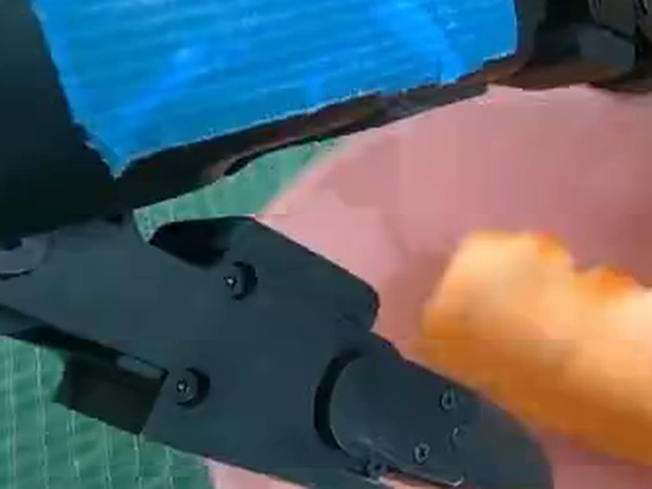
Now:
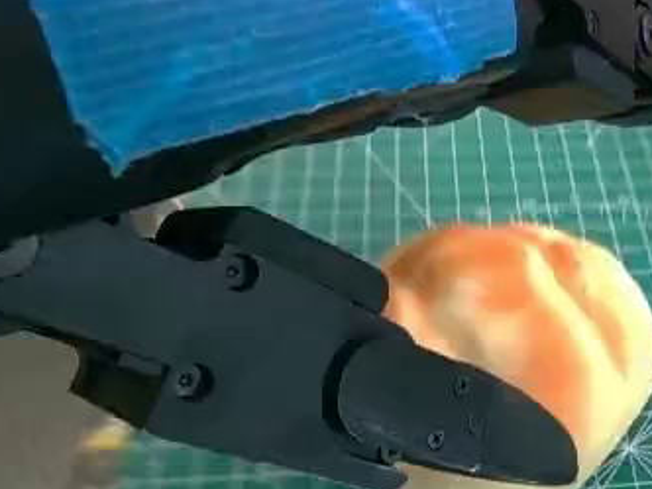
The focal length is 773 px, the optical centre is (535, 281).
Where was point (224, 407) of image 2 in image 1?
on the gripper
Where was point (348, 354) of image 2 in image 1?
on the gripper
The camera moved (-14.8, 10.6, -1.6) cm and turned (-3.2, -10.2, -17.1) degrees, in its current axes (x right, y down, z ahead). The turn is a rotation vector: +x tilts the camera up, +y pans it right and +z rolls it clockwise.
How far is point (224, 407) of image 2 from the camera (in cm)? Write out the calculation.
In image 1: it moves with the camera, so can't triangulate
Estimated depth ≈ 8.1 cm
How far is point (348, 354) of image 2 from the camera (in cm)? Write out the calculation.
In image 1: it moves with the camera, so can't triangulate
Estimated depth ≈ 9.2 cm
